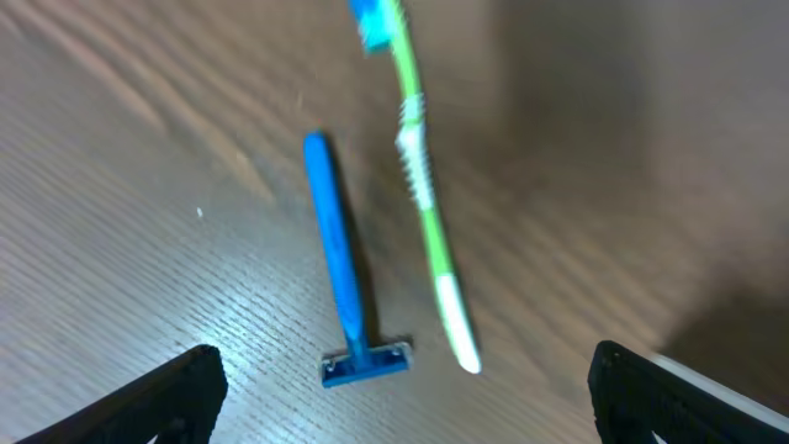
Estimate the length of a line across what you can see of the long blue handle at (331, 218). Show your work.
True span: about 10.2 cm
Endpoints: (312, 133), (362, 357)
Apparent span = sqrt((362 - 312)^2 + (357 - 133)^2) = 230 px
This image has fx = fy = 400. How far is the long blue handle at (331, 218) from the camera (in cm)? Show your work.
Distance from the camera = focal length * true span / apparent span = 400 * 10.2 / 230 = 17.7 cm
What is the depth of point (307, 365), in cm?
19.1
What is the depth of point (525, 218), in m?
0.196
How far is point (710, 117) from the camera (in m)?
0.200
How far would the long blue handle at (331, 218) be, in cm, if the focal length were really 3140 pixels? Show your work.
Distance from the camera = focal length * true span / apparent span = 3140 * 10.2 / 230 = 139.3 cm
